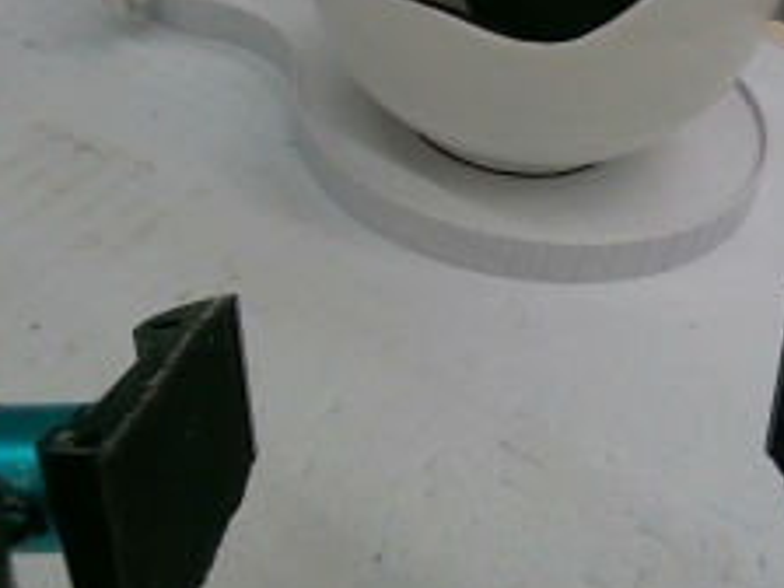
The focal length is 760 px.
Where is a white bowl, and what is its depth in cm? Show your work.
Pixel: (530, 106)
Edges: (351, 70), (740, 70)
Span in the image = 740 − 351 = 389 px
Physical span ≈ 10.5 cm
Distance = focal length × physical span ÷ span in the image = 760 × 10.5 ÷ 389 = 20.5 cm
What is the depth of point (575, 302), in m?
0.222
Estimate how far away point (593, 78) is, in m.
0.185
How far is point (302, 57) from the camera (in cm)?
26.9
